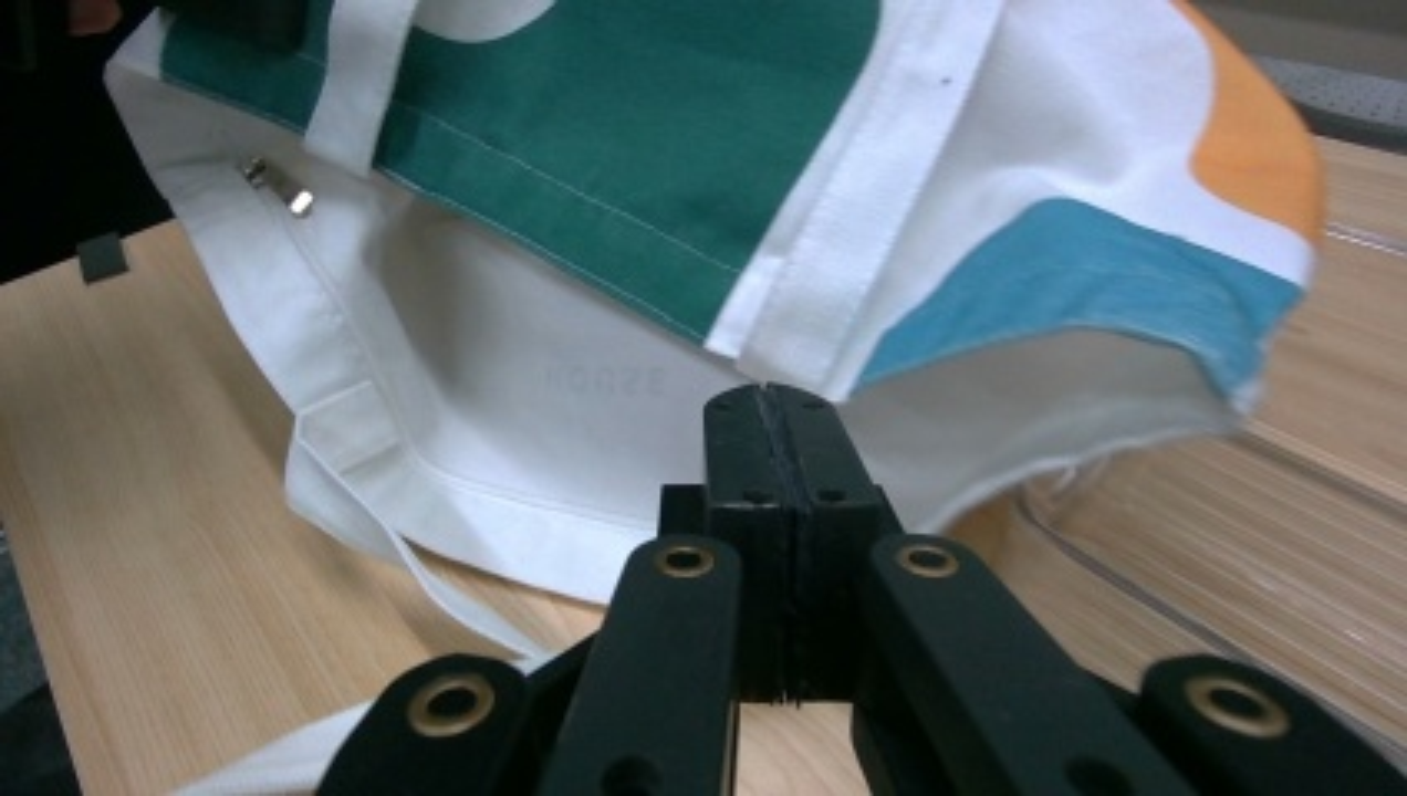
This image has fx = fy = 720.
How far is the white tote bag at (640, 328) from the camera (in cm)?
19.3
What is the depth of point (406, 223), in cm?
25.6
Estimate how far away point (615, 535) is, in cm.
23.8
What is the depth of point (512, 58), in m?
0.22
